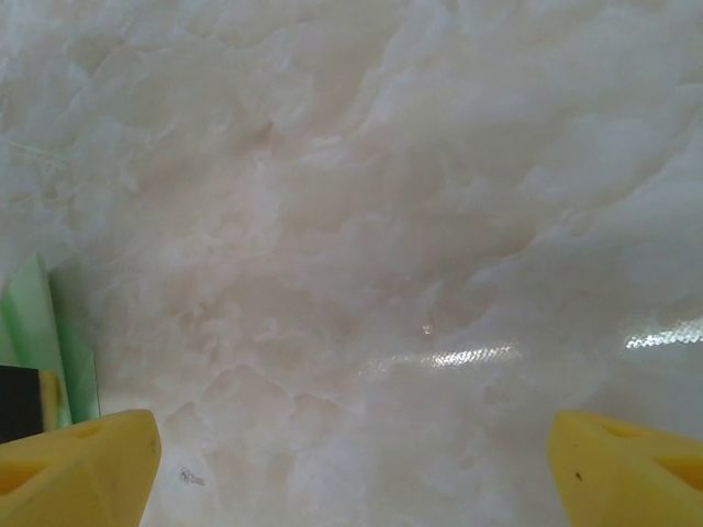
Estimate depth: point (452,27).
~6.4 inches
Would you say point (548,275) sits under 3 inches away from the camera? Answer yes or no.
no
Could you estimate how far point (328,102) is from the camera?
~7.1 inches
